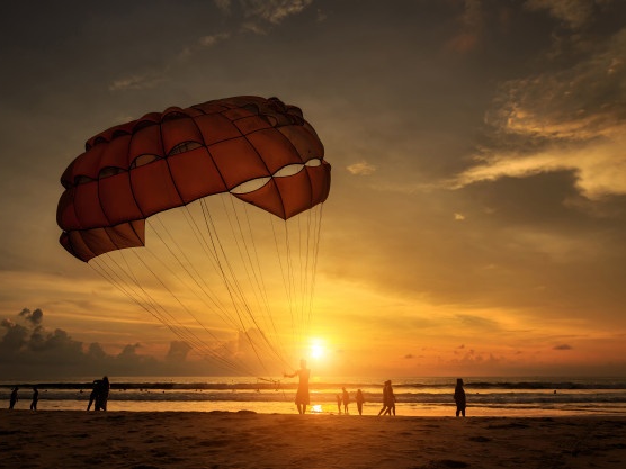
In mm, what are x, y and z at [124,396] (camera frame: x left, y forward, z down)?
(20928, 53515, 17946)

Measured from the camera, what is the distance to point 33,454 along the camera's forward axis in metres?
9.25

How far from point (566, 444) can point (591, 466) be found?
2.00m

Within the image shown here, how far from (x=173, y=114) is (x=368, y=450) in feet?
33.8

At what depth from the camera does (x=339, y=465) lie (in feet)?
26.3

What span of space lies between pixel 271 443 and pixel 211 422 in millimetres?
3721

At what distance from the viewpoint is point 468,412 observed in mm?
33038

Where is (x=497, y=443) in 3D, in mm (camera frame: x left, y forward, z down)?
(-3782, 10135, 4305)

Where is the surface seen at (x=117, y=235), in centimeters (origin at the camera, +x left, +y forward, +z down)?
(693, 1711, 3)

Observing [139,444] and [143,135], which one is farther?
[143,135]

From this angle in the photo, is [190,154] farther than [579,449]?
Yes

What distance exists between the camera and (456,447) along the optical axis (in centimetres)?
972

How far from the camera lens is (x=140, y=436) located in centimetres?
1111

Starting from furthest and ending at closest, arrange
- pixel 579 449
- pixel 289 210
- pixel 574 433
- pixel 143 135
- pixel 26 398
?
pixel 26 398 > pixel 289 210 > pixel 143 135 > pixel 574 433 > pixel 579 449

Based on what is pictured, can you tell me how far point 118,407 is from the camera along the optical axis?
37.8 metres

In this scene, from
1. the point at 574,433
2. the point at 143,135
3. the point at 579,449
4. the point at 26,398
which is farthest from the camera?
the point at 26,398

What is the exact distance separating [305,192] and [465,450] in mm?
9927

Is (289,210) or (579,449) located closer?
(579,449)

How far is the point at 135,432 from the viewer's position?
11746 millimetres

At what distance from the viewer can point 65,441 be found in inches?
419

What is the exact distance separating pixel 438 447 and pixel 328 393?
53.7 m

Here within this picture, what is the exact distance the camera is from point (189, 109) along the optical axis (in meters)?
14.7

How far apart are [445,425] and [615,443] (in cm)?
376
